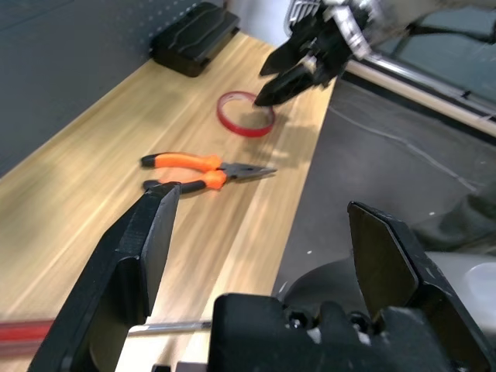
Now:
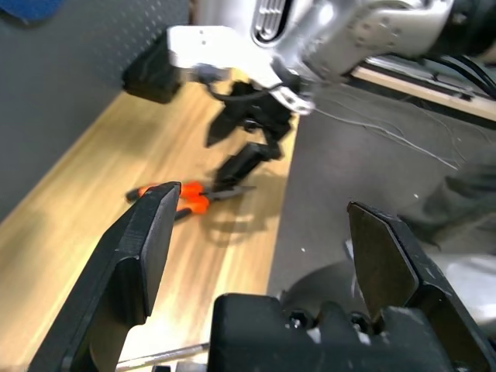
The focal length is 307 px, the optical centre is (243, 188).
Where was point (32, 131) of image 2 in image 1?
[53, 79]
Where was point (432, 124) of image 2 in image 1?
[457, 143]
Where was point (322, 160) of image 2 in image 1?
[338, 165]
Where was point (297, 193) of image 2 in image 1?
[309, 194]
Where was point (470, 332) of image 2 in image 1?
on the gripper
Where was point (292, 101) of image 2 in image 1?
moved
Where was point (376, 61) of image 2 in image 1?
[406, 73]
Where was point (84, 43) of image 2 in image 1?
out of view
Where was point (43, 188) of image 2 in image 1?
[58, 142]
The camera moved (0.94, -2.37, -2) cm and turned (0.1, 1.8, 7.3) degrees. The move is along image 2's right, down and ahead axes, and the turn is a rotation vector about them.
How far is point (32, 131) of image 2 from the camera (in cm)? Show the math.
Same point in image 1: (53, 79)
Lens distortion: small
Corrected for the turn = (53, 79) rotated by (-0.1, -1.8, -7.3) degrees = (27, 103)
Disparity in y = 103 - 131 = -28 px
Pixels from centre = 103 - 188 = -85 px
Depth = (focal length * move down - pixels from centre * move ahead) / disparity = (307 * (-2.37) - (-85) * (-2)) / (-28) = (-727.59 - 170) / (-28) = -897.59 / (-28) = 32.1 cm
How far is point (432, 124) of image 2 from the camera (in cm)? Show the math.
Same point in image 1: (457, 143)
Lens distortion: small
Corrected for the turn = (457, 143) rotated by (-0.1, -1.8, -7.3) degrees = (436, 119)
Disparity in y = 119 - 124 = -5 px, too small to triangulate
Estimated depth ≈ 179.2 cm
